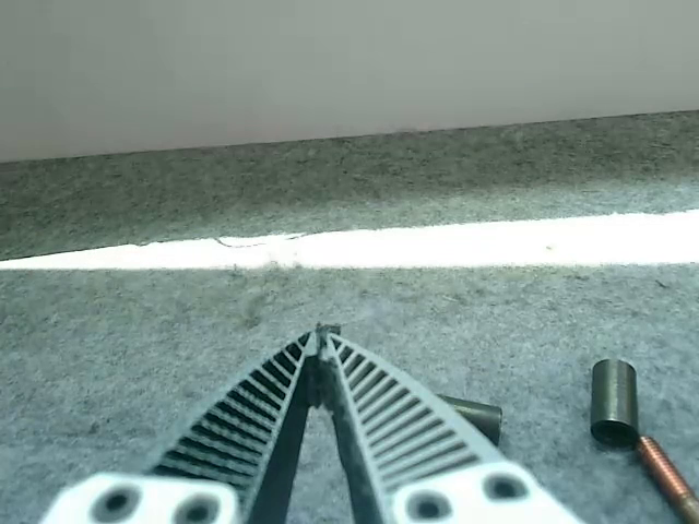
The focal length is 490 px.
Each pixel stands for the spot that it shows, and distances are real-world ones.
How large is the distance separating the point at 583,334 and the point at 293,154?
0.279m

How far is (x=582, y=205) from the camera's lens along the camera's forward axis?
1.111 feet

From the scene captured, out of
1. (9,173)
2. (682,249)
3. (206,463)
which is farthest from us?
(9,173)

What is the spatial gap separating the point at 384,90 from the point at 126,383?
12.10 inches

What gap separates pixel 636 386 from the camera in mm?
229

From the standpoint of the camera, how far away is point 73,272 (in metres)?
0.330

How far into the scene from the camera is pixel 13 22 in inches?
15.49

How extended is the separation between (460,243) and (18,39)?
39.4cm

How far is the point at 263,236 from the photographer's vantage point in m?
0.343

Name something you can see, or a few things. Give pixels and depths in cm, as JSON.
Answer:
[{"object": "bolt", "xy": [668, 475], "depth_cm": 19.1}, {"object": "loose sleeve", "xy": [482, 417], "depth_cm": 20.7}]

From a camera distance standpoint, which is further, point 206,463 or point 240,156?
point 240,156

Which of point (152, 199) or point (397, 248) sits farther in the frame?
point (152, 199)

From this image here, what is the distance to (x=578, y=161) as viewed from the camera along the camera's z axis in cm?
38.3

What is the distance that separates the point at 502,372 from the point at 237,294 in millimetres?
159

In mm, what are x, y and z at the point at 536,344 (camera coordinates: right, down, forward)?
(96, 42, 252)

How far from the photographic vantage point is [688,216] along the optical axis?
12.64 inches

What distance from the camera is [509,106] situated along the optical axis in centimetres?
43.1

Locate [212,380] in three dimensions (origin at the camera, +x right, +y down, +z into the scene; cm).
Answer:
(-7.0, 6.0, 25.2)
